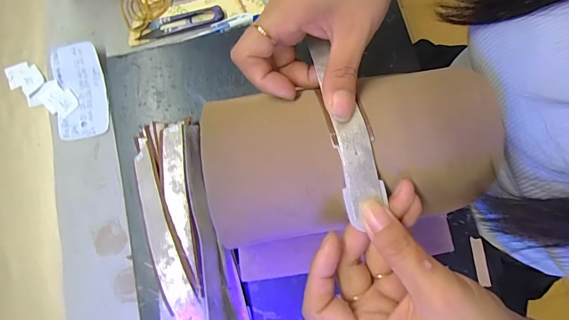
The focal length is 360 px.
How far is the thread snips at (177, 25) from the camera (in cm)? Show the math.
Opposite edges: (139, 37), (225, 16)
Real size ≈ 10.0 cm
Size in the image = √((225 - 139)² + (37 - 16)²) = 89 px
Depth = focal length · real size / size in the image = 360 · 10.0 / 89 = 40.4 cm
